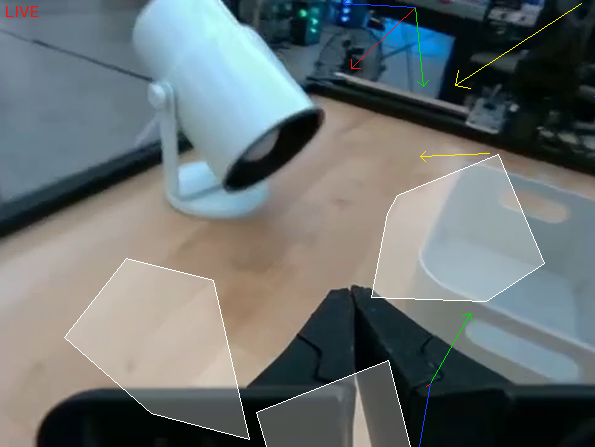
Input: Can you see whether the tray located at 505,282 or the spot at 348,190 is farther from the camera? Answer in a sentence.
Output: The spot at 348,190 is deeper.
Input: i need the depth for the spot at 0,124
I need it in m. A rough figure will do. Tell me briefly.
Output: Close to 2.25 meters.
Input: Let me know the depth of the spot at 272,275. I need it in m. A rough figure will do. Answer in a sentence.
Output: It's roughly 0.33 meters from the lens.
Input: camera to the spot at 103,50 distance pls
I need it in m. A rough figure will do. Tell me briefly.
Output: 3.61 meters.
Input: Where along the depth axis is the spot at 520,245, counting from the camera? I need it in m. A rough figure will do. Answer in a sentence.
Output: It's 0.38 meters away.
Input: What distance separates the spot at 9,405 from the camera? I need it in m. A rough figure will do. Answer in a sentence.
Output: It's roughly 0.22 meters from the lens.
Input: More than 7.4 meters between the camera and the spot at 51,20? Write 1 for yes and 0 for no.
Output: 0
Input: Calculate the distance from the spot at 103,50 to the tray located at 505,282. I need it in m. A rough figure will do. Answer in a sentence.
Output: That's roughly 4.10 meters.
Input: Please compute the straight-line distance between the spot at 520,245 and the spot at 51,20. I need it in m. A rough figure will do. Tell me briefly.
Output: 5.21 meters or so.
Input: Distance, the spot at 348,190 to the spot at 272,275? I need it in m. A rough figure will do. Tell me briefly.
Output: approx 0.17 meters
